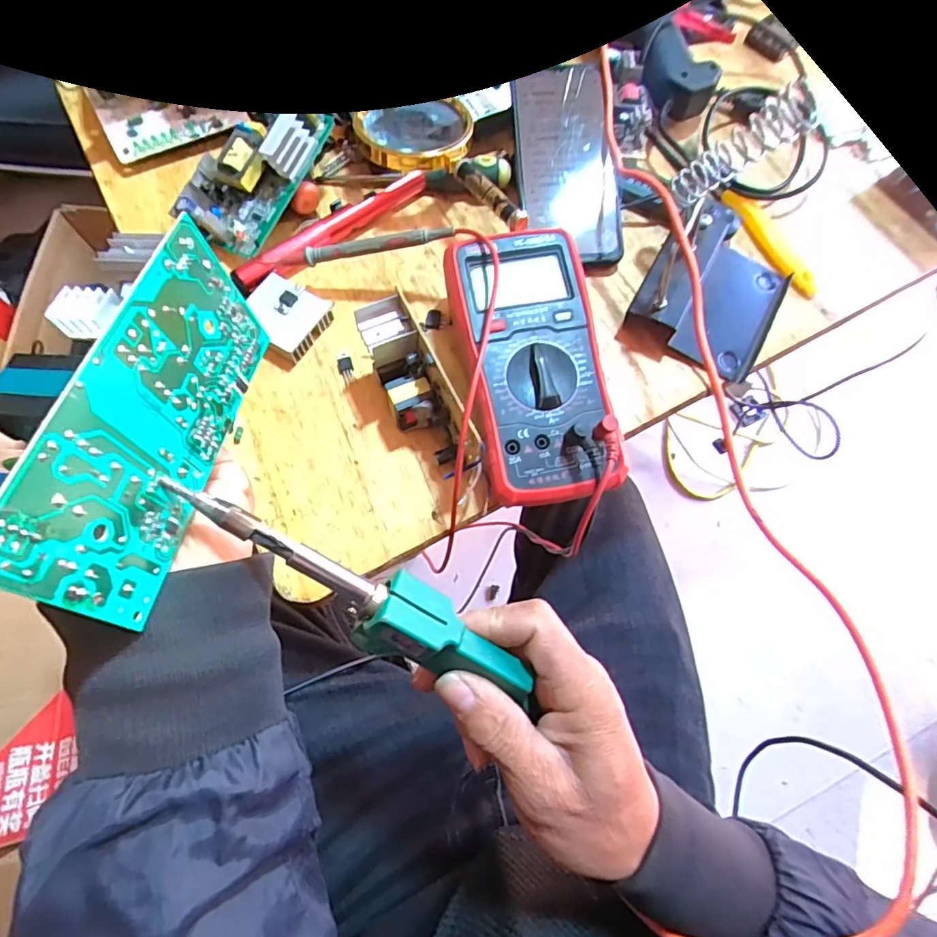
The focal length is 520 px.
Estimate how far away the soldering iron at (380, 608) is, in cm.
22.6
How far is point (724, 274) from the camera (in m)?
0.308
